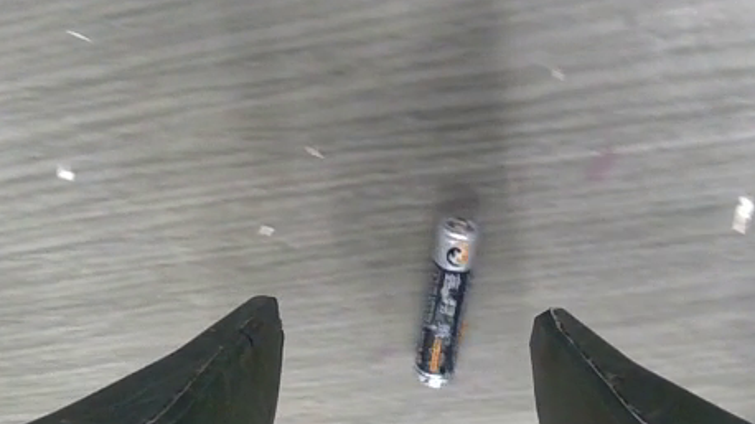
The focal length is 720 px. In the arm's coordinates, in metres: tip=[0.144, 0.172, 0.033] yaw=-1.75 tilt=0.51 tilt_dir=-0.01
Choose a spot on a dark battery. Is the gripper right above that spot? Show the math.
Dark battery: pixel (457, 233)
Spot straight below the gripper: (417, 273)
Offset right in the picture ~ 0.009 m
Offset up in the picture ~ 0.011 m
Picture right, in the arm's axes = (cos(yaw), sin(yaw)) = (cos(-1.75), sin(-1.75)) = (-0.178, -0.984)
Picture up, in the arm's axes = (-sin(yaw), cos(yaw)) = (0.984, -0.178)
Move = offset right * picture right + offset up * picture up = 0.009 * (-0.178, -0.984) + 0.011 * (0.984, -0.178) = (0.009, -0.011) m
Goal = tip + move = (0.144, 0.172) + (0.009, -0.011) = (0.153, 0.161) m
Distance to move = sqrt(0.009**2 + (-0.011)**2) = 0.014 m
Lined up (within 0.02 m)? 0.014 < 0.02, so yes
